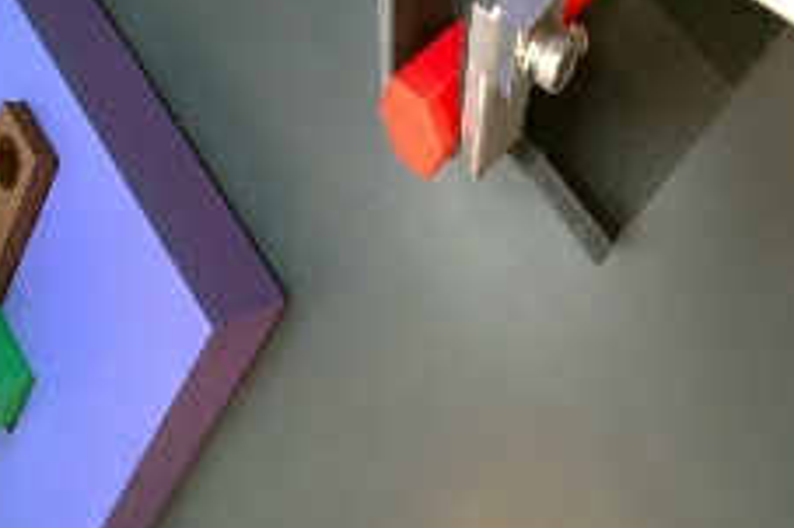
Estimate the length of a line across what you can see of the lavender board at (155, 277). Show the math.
Real span ≈ 12.6 cm
Edge pixels: (15, 277), (271, 277)
Span in pixels = 271 - 15 = 256 px
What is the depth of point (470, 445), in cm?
23.5
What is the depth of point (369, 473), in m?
0.26
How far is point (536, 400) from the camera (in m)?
0.22
